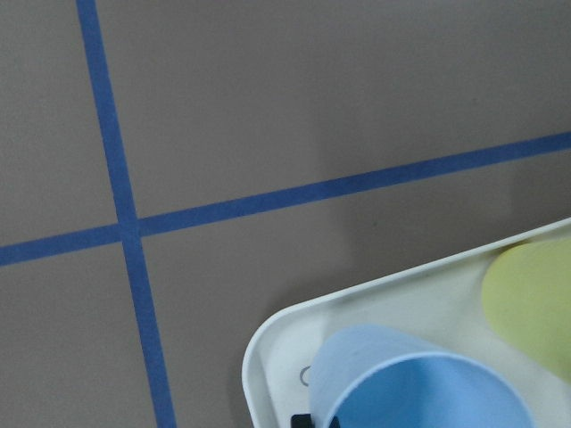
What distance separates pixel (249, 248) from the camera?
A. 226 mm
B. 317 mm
A
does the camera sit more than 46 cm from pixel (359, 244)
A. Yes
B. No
B
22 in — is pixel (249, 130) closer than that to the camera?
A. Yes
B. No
A
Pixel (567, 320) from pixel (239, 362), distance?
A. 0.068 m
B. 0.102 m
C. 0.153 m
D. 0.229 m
C
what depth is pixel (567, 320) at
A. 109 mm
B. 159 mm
B
